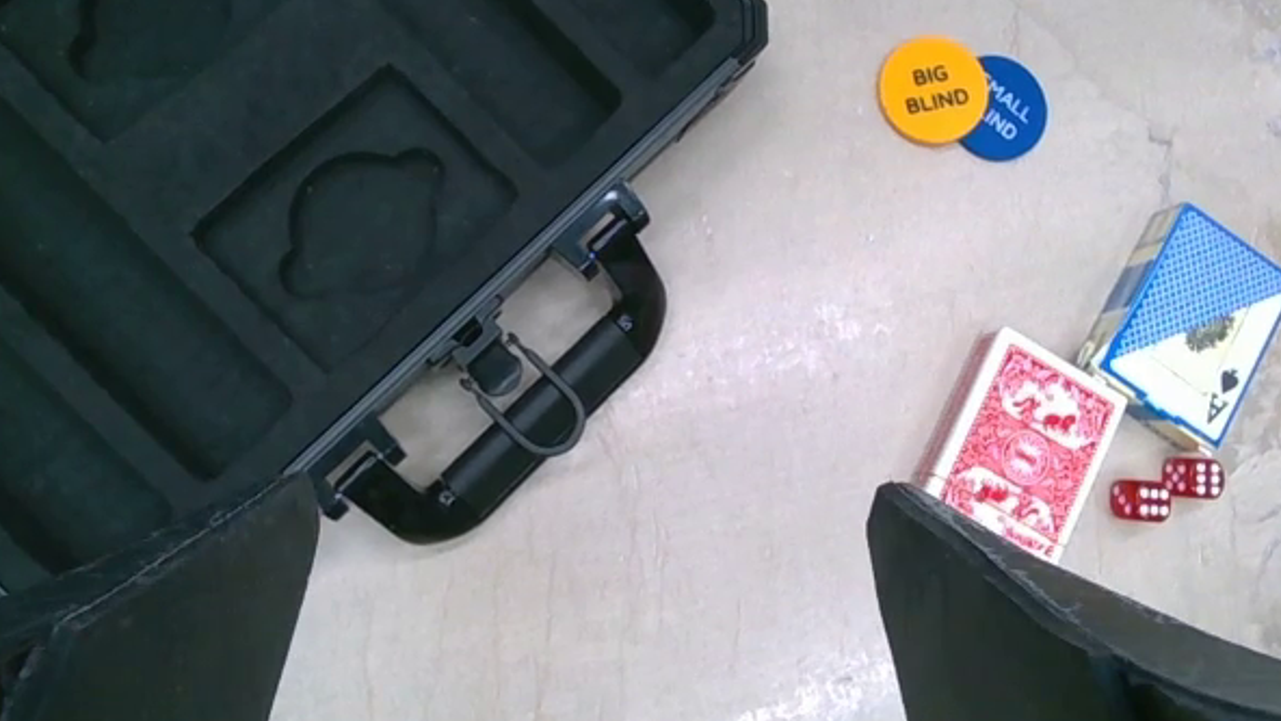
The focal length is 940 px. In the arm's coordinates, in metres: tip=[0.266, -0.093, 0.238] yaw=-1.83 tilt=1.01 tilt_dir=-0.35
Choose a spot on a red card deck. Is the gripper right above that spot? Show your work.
Red card deck: at (1018, 447)
Spot straight below the gripper: (532, 494)
Offset right in the picture ≈ 0.201 m
Offset up in the picture ≈ 0.020 m
Picture right, in the arm's axes = (cos(yaw), sin(yaw)) = (cos(-1.83), sin(-1.83)) = (-0.256, -0.967)
Picture up, in the arm's axes = (-sin(yaw), cos(yaw)) = (0.967, -0.256)
Move = offset right · picture right + offset up · picture up = 0.201 · (-0.256, -0.967) + 0.020 · (0.967, -0.256) = (-0.032, -0.199) m
Target = tip + move = (0.266, -0.093) + (-0.032, -0.199) = (0.234, -0.292) m
Length of the move = √((-0.032)² + (-0.199)²) = 0.202 m
Lined up (within 0.02 m)? 0.202 ≥ 0.02, so no
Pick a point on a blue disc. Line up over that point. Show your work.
Blue disc: at (1011, 130)
Spot straight below the gripper: (532, 494)
Offset right in the picture ≈ 0.212 m
Offset up in the picture ≈ 0.164 m
Picture right, in the arm's axes = (cos(yaw), sin(yaw)) = (cos(-1.83), sin(-1.83)) = (-0.256, -0.967)
Picture up, in the arm's axes = (-sin(yaw), cos(yaw)) = (0.967, -0.256)
Move = offset right · picture right + offset up · picture up = 0.212 · (-0.256, -0.967) + 0.164 · (0.967, -0.256) = (0.104, -0.247) m
Target = tip + move = (0.266, -0.093) + (0.104, -0.247) = (0.370, -0.340) m
Length of the move = √(0.104² + (-0.247)²) = 0.268 m
Lined up to begin with (within 0.02 m)? 0.268 ≥ 0.02, so no
